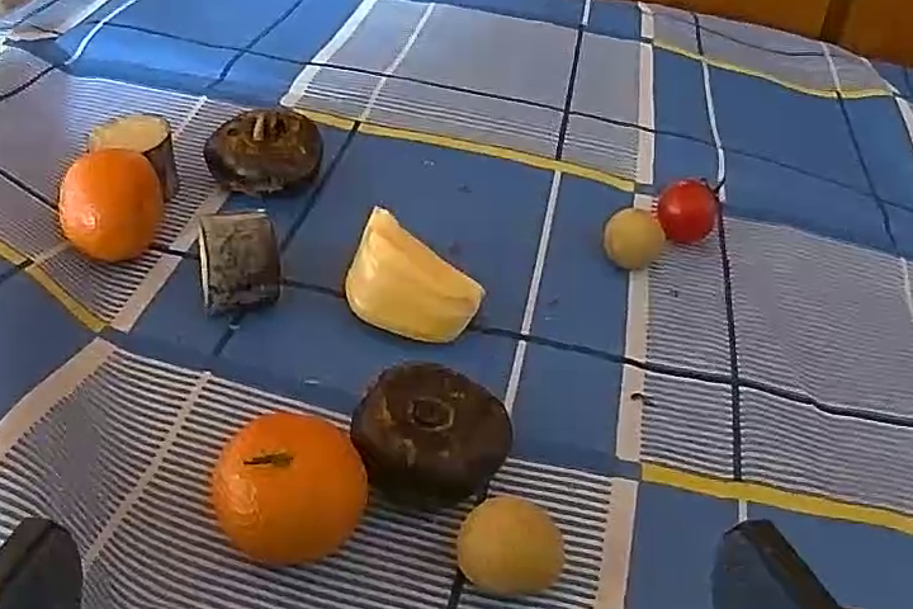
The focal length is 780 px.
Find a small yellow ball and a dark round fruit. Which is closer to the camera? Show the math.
Small yellow ball: at (510, 546), depth ≈ 18.6 cm
Dark round fruit: at (431, 429), depth ≈ 20.8 cm
Compare the depths: 18.6 < 20.8
Answer: small yellow ball
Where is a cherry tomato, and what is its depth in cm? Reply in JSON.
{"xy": [689, 209], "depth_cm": 30.3}
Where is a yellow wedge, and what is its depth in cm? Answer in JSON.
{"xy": [411, 278], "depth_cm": 25.2}
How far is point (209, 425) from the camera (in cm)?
23.1
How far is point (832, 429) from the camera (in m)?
0.24
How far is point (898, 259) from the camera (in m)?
0.31
